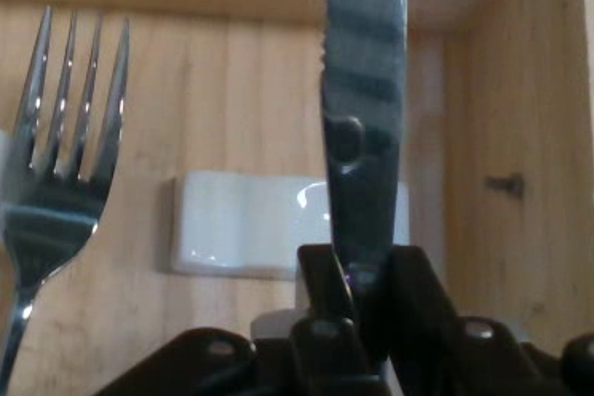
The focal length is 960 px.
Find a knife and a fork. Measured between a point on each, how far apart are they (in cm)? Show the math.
Knife: pixel (366, 19), depth ≈ 16.9 cm
Fork: pixel (50, 206), depth ≈ 29.5 cm
Gap in the image plane ≈ 8.4 cm
Depth gap = 29.5 − 16.9 = 12.6 cm
Straight-line distance = √(gap in the image plane² + depth gap²) = √(8.4² + 12.6²) = 15.1 cm
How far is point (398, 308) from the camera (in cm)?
16.2
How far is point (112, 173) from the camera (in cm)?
30.3
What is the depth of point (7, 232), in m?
0.30
